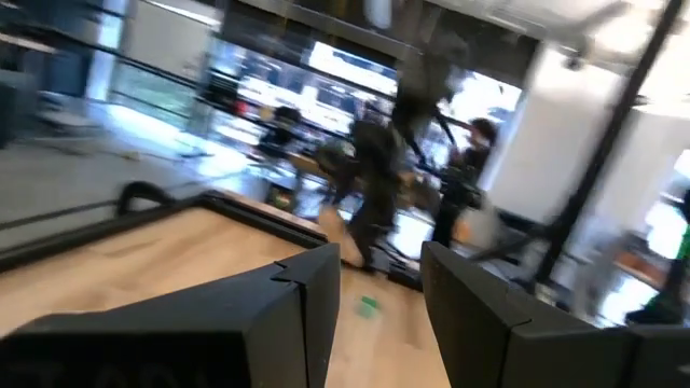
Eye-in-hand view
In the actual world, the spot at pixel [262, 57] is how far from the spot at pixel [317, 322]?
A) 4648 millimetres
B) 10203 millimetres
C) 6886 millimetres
A
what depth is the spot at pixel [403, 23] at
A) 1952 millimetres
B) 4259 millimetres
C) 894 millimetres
B
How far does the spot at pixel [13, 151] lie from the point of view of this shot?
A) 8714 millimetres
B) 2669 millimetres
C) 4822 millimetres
B
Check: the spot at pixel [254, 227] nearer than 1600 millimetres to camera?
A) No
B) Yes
B
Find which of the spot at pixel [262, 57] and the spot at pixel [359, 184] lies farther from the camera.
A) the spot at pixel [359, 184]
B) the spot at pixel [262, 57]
B
